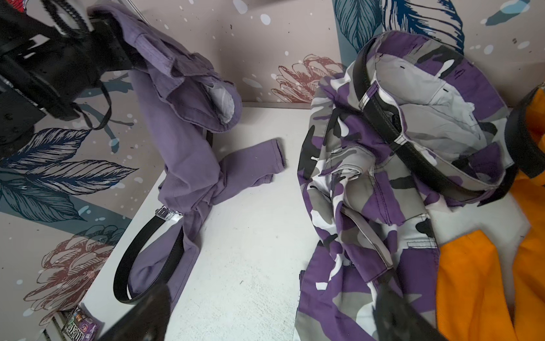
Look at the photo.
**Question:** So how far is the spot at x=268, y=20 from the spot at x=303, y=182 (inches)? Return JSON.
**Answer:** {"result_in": 13.5}

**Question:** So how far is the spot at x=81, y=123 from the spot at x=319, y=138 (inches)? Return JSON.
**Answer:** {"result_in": 24.5}

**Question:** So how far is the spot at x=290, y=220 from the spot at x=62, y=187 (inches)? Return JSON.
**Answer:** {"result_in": 23.7}

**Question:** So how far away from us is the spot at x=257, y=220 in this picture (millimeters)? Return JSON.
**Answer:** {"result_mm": 481}

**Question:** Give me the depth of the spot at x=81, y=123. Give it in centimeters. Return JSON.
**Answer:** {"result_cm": 58.0}

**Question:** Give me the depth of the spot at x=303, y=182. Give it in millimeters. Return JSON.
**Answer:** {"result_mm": 419}

